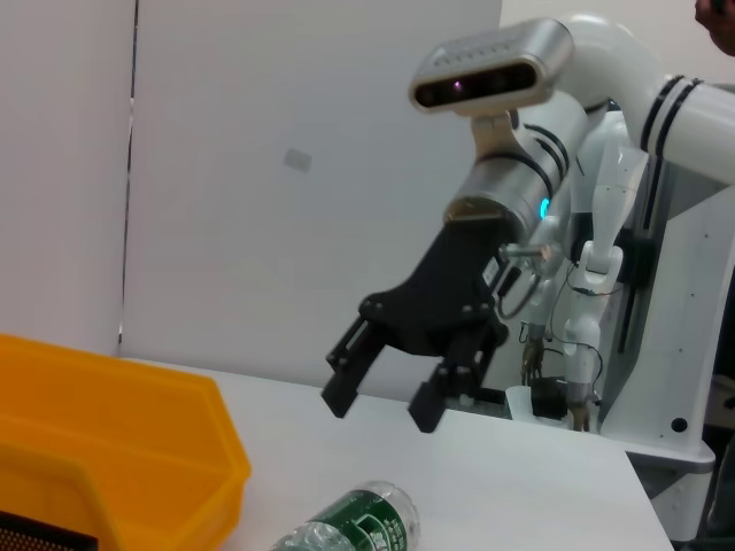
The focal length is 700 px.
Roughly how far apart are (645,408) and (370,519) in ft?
5.72

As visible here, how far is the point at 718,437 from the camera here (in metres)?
2.48

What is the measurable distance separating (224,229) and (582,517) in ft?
1.61

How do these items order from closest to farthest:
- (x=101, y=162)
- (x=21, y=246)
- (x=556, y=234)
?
(x=21, y=246), (x=101, y=162), (x=556, y=234)

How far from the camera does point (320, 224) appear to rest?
814 mm

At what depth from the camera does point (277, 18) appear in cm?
77.9

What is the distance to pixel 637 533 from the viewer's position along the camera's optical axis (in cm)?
58.8

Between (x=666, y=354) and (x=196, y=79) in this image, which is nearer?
(x=196, y=79)

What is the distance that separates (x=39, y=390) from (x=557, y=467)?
47.4 cm

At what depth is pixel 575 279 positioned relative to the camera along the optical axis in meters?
1.84

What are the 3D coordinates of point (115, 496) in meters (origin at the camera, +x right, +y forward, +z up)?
(-0.178, 0.513, -0.159)

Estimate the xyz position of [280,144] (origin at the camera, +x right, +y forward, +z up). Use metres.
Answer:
(-0.091, 0.802, 0.154)

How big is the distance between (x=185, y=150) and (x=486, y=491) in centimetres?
50.0

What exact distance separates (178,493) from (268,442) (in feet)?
0.60

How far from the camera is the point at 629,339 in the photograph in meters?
1.99

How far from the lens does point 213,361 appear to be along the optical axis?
0.86 meters

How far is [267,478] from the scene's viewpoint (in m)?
0.61

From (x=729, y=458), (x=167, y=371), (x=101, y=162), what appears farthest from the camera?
(x=729, y=458)

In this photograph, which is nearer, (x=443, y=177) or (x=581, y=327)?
(x=443, y=177)

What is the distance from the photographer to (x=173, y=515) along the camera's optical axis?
502 mm

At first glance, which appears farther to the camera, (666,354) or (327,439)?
(666,354)

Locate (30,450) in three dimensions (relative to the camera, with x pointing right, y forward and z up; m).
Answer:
(-0.172, 0.369, -0.090)

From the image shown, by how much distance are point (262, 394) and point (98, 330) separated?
204 mm
